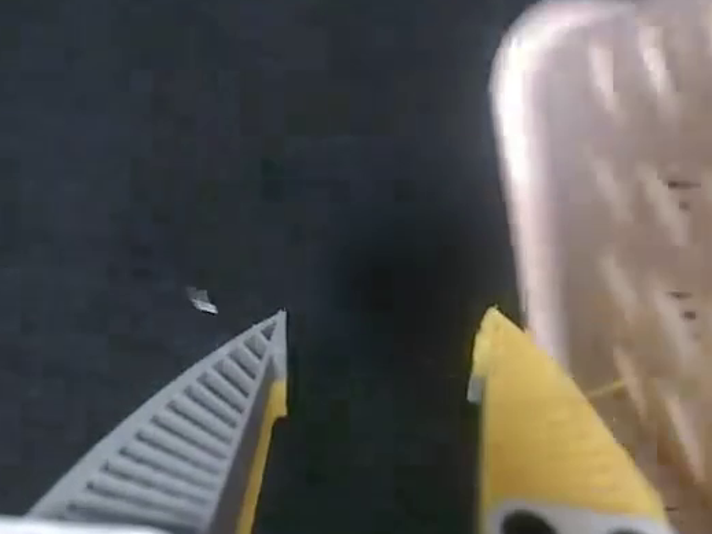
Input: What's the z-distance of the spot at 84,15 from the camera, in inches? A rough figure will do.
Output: That's 5in.
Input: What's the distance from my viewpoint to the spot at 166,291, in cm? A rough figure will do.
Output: Around 14cm.
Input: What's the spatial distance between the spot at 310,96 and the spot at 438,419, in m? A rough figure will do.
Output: Somewhere around 0.08m.
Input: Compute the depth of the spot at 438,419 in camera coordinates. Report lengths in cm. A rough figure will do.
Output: About 15cm from the camera.
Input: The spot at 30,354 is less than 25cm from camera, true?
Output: yes
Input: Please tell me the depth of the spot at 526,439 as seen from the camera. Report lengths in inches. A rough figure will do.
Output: Somewhere near 4in.
